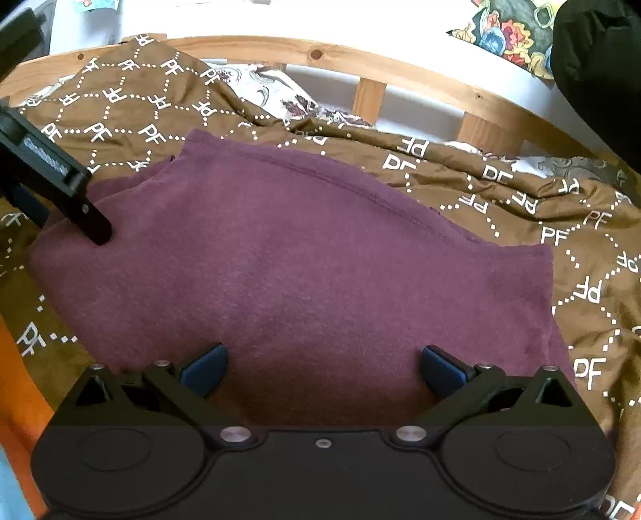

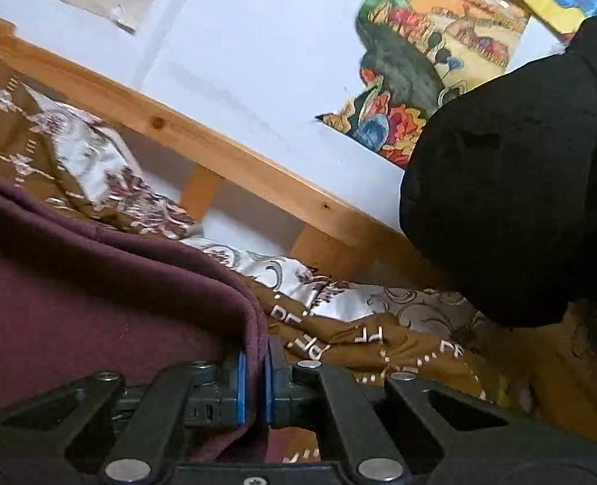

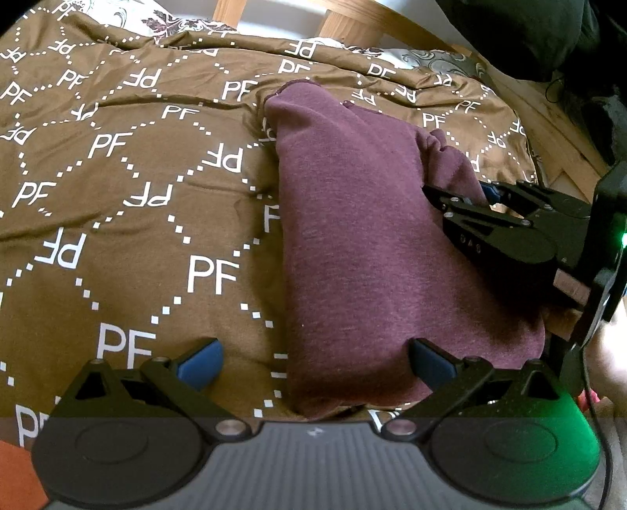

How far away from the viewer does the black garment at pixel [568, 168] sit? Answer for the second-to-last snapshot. roughly 328 mm
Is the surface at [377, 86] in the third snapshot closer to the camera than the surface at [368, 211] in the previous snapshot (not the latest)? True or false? true
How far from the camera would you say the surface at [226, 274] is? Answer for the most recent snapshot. roughly 173 mm
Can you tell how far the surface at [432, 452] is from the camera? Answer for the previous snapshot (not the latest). roughly 65 mm
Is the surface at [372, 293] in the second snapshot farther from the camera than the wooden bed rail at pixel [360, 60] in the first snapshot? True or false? true
